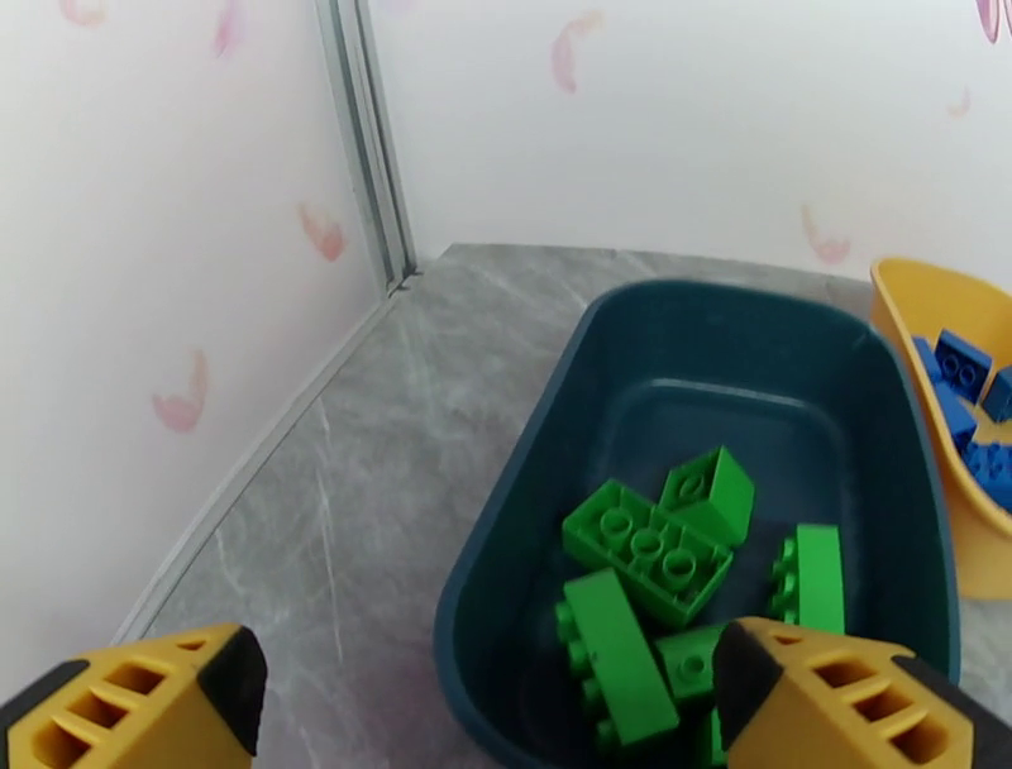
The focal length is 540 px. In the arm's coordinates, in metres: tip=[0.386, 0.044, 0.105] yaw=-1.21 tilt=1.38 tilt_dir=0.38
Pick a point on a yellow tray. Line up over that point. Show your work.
Yellow tray: pixel (919, 300)
Going straight down, the gripper lands at: (529, 756)
Error right in the image ≈ 0.298 m
Error up in the image ≈ 0.215 m
Image right, in the arm's axes = (cos(yaw), sin(yaw)) = (cos(-1.21), sin(-1.21)) = (0.353, -0.936)
Image up, in the arm's axes = (-sin(yaw), cos(yaw)) = (0.936, 0.353)
Move = error right × image right + error up × image up = 0.298 × (0.353, -0.936) + 0.215 × (0.936, 0.353) = (0.306, -0.203) m
Goal = tip + move = (0.386, 0.044) + (0.306, -0.203) = (0.692, -0.159) m
Distance to move = √(0.306² + (-0.203)²) = 0.367 m
Lined up to begin with (within 0.02 m)? 0.367 ≥ 0.02, so no
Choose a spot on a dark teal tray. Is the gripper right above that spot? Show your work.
Dark teal tray: pixel (676, 369)
Going straight down, the gripper lands at: (529, 756)
Error right in the image ≈ 0.093 m
Error up in the image ≈ 0.190 m
Image right, in the arm's axes = (cos(yaw), sin(yaw)) = (cos(-1.21), sin(-1.21)) = (0.353, -0.936)
Image up, in the arm's axes = (-sin(yaw), cos(yaw)) = (0.936, 0.353)
Move = error right × image right + error up × image up = 0.093 × (0.353, -0.936) + 0.190 × (0.936, 0.353) = (0.211, -0.020) m
Goal = tip + move = (0.386, 0.044) + (0.211, -0.020) = (0.597, 0.024) m
Distance to move = √(0.211² + (-0.020)²) = 0.212 m
Lined up (within 0.02 m)? 0.212 ≥ 0.02, so no
